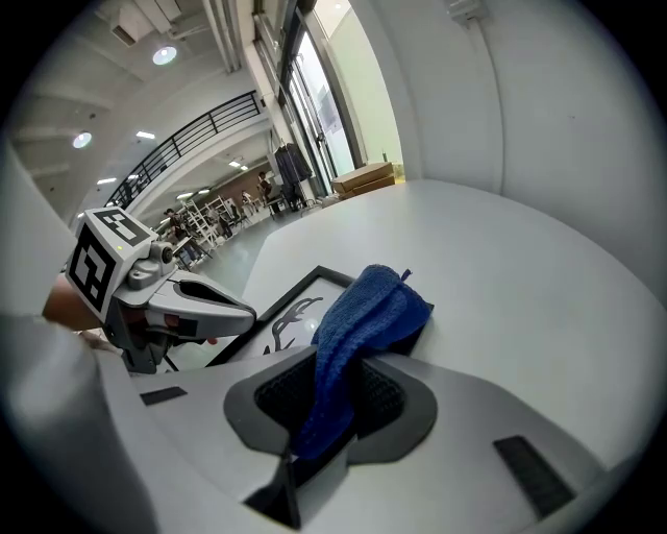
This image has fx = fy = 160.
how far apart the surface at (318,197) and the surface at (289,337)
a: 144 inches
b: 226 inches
a
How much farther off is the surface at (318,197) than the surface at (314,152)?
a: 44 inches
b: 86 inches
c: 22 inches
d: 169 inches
a
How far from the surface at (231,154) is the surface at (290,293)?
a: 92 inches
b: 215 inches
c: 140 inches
b
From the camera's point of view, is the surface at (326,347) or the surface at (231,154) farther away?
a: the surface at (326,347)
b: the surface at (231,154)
b
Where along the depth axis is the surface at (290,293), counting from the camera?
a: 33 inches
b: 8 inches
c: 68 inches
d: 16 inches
b
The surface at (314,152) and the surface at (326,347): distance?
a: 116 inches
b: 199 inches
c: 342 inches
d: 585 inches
a
